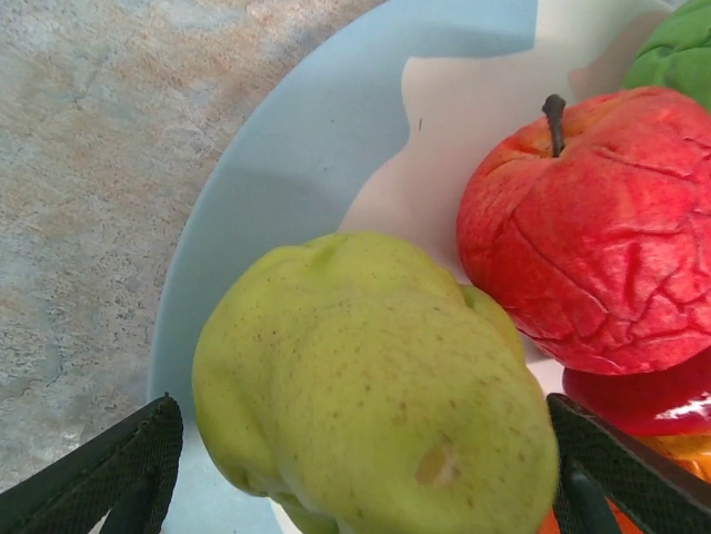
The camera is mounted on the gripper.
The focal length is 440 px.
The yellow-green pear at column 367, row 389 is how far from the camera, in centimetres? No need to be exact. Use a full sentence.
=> In this image, the depth of the yellow-green pear at column 367, row 389 is roughly 6 centimetres.
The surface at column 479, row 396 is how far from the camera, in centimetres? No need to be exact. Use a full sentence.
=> In this image, the depth of the surface at column 479, row 396 is roughly 6 centimetres.
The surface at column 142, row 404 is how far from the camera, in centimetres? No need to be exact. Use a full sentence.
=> In this image, the depth of the surface at column 142, row 404 is roughly 11 centimetres.
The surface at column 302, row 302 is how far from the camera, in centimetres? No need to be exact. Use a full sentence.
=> In this image, the depth of the surface at column 302, row 302 is roughly 8 centimetres.
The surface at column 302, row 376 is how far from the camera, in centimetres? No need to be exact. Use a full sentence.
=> In this image, the depth of the surface at column 302, row 376 is roughly 7 centimetres.
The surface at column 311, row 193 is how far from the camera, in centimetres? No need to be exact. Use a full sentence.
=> In this image, the depth of the surface at column 311, row 193 is roughly 11 centimetres.
